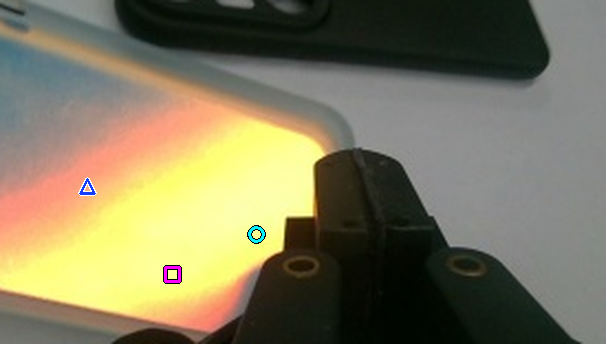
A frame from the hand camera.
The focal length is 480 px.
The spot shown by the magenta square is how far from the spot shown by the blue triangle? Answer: 0.031 metres
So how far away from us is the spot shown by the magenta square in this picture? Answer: 0.118 metres
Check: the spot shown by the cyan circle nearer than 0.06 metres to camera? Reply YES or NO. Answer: NO
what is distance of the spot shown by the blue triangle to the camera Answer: 0.120 metres
